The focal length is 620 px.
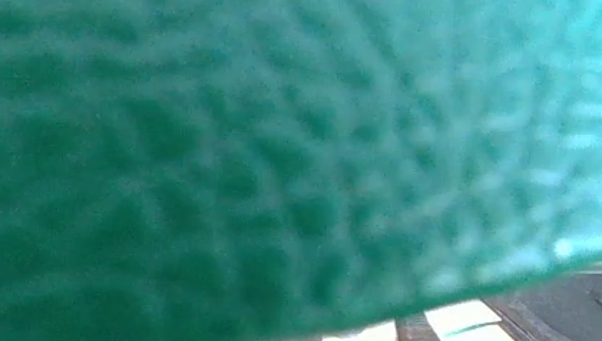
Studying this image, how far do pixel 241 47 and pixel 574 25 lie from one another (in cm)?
2.4

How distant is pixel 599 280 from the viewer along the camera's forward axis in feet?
0.634

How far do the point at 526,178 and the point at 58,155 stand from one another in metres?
0.031

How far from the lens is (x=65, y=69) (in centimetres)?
4.3

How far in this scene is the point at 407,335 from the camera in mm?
112

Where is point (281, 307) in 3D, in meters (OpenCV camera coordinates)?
(-0.001, 0.009, 0.041)

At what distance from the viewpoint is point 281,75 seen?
4.3 cm

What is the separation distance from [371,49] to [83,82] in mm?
19

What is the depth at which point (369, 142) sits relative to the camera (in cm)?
4.3

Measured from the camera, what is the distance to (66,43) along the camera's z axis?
0.141ft

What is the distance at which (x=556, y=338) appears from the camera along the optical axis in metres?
0.181

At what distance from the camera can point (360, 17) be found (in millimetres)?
44

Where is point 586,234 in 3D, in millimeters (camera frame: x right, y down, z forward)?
(20, 4, 42)

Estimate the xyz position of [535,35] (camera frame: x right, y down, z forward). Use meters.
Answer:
(0.017, -0.010, 0.044)

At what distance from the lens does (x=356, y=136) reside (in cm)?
4.3
